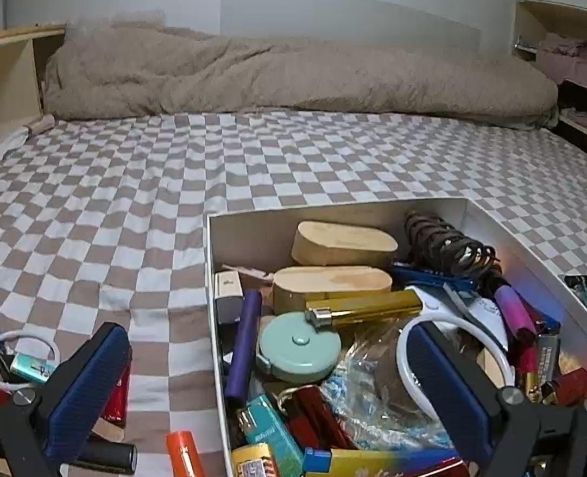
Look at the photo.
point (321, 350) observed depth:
19.0cm
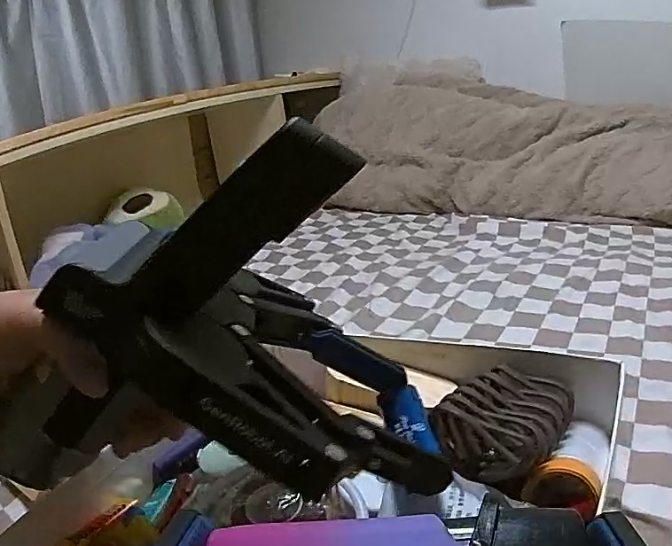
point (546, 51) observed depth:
117.4cm
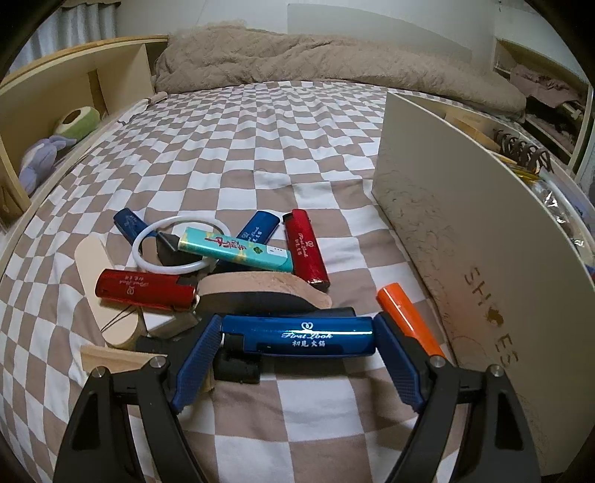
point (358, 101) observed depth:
47.6cm
